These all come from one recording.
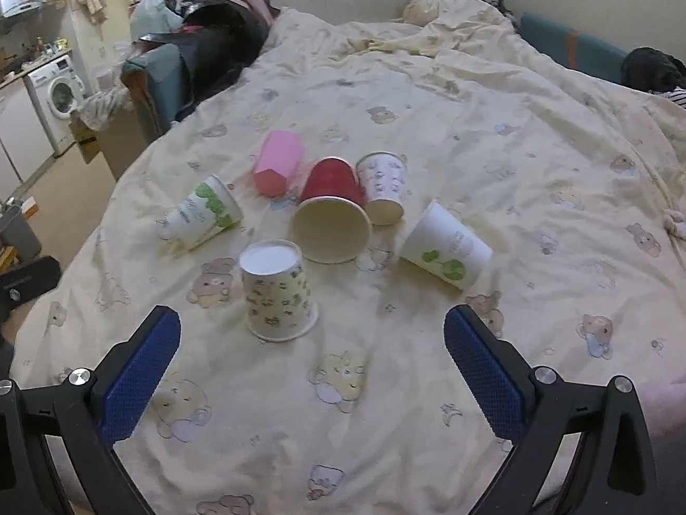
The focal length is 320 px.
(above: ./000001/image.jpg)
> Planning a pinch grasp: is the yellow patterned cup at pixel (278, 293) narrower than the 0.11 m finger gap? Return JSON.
{"answer": true}
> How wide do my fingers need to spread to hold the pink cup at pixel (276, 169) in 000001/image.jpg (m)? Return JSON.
{"answer_m": 0.059}
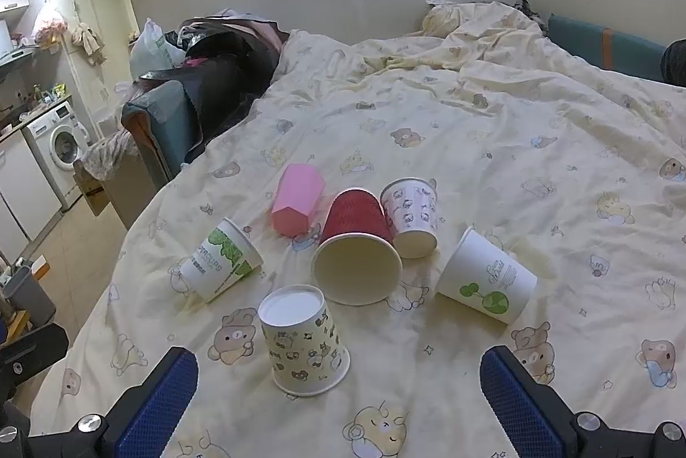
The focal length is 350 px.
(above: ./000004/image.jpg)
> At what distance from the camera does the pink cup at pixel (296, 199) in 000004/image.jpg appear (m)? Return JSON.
{"answer_m": 0.433}
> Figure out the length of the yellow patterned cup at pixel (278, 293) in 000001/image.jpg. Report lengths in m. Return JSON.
{"answer_m": 0.092}
